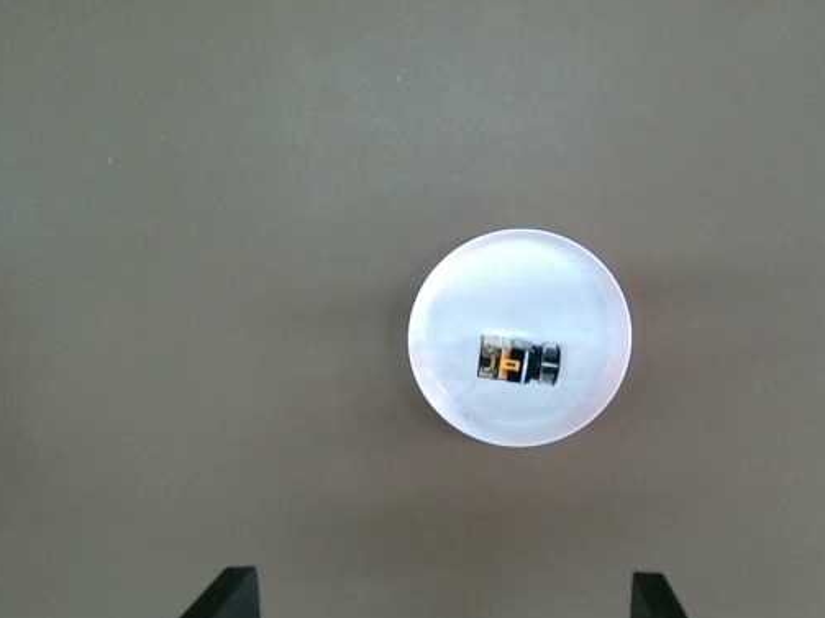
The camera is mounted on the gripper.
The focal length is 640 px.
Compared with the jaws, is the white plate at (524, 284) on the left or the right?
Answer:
right
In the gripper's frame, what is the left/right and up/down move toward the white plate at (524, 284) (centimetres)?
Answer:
4.0 cm to the right, then 7.7 cm up
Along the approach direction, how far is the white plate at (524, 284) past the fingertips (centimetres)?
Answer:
37.3 cm
